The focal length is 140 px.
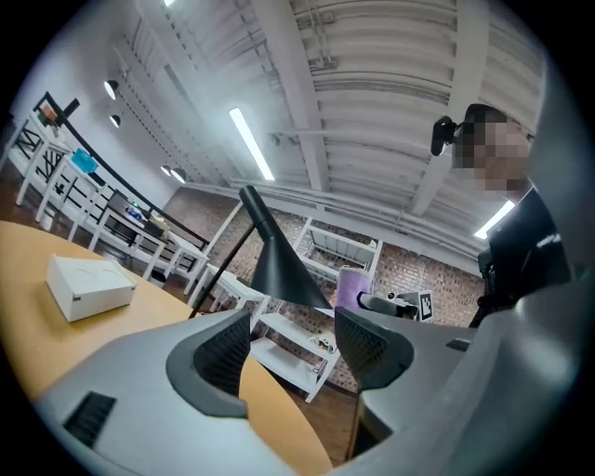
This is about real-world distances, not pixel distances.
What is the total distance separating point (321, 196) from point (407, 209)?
143.4cm

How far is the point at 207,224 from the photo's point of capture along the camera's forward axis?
3.465 metres

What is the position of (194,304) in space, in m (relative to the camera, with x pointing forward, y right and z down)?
(1.812, -1.601, 1.095)

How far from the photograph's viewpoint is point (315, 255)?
2251mm

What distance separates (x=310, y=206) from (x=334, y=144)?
127.7 cm

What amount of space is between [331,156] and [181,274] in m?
3.661

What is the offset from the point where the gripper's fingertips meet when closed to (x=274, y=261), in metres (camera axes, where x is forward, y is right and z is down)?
(0.118, -0.043, -0.010)

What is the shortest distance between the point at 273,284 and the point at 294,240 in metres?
2.331

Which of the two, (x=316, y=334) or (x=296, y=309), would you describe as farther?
(x=296, y=309)

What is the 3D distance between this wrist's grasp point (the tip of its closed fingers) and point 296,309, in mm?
2090

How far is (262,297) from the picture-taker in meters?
1.742

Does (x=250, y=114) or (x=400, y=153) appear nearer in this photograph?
(x=400, y=153)

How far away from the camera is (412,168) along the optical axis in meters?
1.420

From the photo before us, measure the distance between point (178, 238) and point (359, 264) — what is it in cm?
296.5

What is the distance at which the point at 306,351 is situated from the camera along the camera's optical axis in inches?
62.85

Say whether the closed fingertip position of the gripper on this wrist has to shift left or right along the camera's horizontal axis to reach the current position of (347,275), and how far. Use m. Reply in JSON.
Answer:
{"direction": "right", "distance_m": 0.076}

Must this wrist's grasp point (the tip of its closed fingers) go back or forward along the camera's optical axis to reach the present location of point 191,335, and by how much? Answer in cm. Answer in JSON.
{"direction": "back", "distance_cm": 5.1}

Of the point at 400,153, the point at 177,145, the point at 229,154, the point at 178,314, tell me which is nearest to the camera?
the point at 178,314

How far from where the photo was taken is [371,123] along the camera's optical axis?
1260 millimetres

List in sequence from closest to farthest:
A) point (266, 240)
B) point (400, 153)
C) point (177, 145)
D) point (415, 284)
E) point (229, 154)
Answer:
point (266, 240)
point (400, 153)
point (415, 284)
point (229, 154)
point (177, 145)

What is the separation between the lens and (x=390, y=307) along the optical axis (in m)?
0.204

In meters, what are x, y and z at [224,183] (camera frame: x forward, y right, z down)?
(4.025, -2.257, -1.654)

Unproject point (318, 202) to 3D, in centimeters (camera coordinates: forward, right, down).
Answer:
(242.5, 40.0, -59.3)

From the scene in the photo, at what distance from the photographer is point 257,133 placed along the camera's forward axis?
2.114 metres

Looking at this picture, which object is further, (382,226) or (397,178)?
(382,226)

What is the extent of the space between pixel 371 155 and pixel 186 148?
448.3 cm

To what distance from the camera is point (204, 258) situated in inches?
81.08
